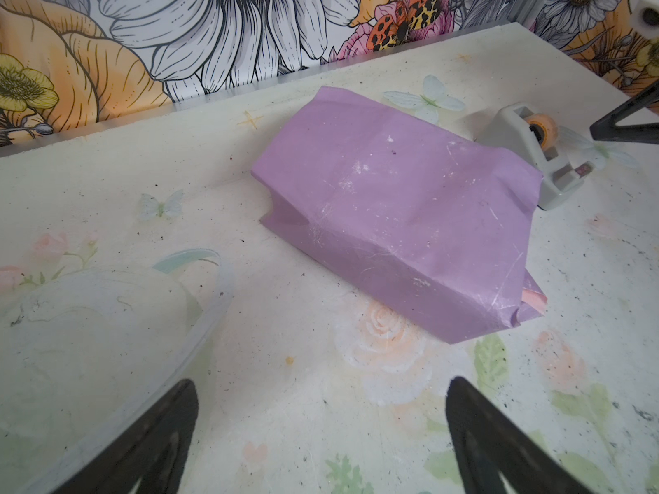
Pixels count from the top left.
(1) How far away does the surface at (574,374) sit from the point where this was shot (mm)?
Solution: It's roughly 243 millimeters from the lens.
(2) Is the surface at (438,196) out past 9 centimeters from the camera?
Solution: Yep
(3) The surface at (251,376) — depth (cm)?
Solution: Looks like 21.5 centimeters.
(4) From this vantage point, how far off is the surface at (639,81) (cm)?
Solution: Around 49.6 centimeters.
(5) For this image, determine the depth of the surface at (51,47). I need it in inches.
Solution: Roughly 10.5 inches from the viewpoint.
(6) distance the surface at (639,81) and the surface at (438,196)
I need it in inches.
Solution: approx 23.5 inches
